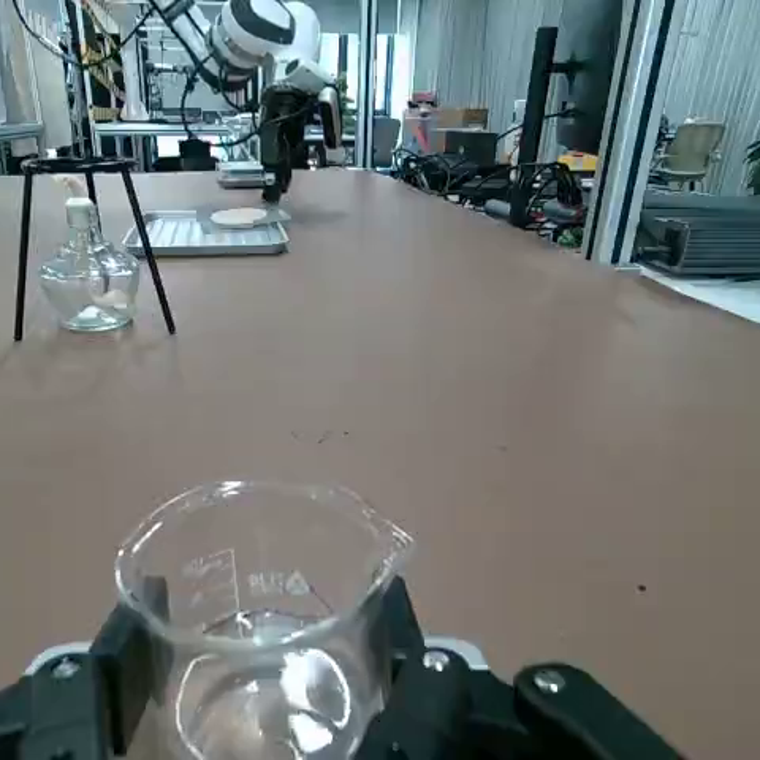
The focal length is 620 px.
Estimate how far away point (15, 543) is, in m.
0.247
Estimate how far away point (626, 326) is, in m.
0.503
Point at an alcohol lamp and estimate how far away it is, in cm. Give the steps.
Location: (89, 273)
Endpoints: (89, 198), (89, 331)
Apparent size = 331 - 198 = 133 px
Real size: about 10.1 cm
Depth = focal length * real size / apparent size = 620 * 10.1 / 133 = 47.1 cm
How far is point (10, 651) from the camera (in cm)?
19.7
